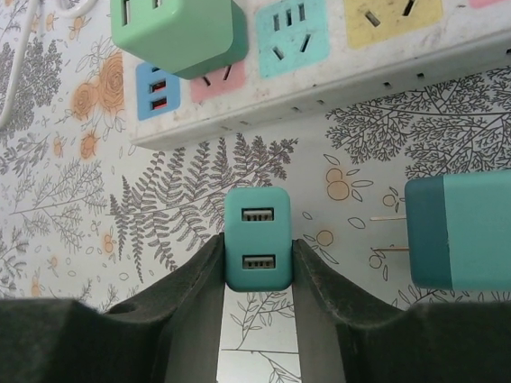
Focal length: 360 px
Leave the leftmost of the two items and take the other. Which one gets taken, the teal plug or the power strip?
the power strip
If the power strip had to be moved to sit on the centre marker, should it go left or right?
left
